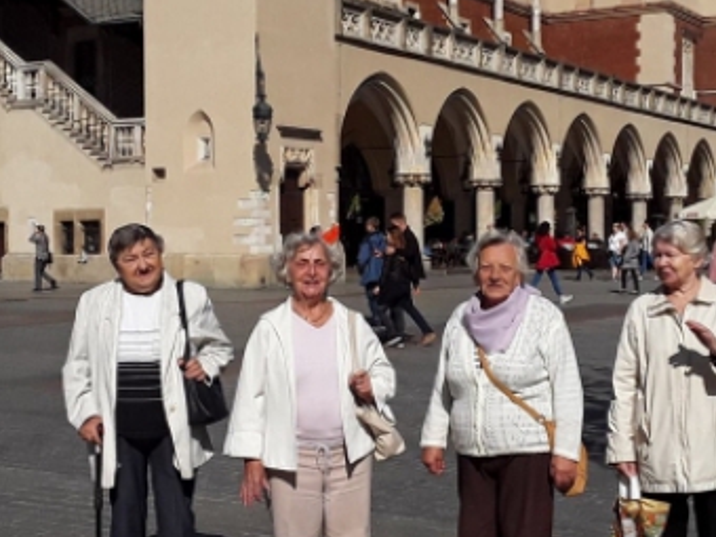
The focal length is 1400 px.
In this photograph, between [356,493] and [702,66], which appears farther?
[702,66]

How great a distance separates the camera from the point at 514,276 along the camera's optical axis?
16.5 ft

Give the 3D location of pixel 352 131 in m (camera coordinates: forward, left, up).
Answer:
(38.91, 0.14, 3.82)

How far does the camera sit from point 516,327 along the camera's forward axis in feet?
16.4

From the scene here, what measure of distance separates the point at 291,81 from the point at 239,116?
4.98 feet

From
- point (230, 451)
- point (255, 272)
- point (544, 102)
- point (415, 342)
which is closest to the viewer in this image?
point (230, 451)

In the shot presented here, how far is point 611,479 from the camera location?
29.8ft

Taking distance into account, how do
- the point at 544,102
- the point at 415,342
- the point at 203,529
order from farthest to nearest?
the point at 544,102
the point at 415,342
the point at 203,529

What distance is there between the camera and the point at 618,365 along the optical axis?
5.14 meters

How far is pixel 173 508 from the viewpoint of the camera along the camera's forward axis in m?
5.60

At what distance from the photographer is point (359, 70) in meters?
31.4

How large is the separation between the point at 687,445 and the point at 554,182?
35419 millimetres

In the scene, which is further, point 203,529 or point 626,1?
point 626,1

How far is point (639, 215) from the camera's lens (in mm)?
46142

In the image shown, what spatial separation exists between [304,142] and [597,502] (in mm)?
21550

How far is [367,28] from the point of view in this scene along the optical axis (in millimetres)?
31836

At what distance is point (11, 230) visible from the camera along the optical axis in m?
31.4

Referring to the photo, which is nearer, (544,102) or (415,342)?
(415,342)

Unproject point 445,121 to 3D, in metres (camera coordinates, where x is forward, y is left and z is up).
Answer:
(38.95, -2.45, 4.12)

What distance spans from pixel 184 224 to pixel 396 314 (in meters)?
11.5

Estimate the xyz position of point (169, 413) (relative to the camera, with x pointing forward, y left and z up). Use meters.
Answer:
(5.55, 0.74, -0.57)

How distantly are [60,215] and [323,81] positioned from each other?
6383 mm

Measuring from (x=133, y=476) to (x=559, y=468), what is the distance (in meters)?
1.75
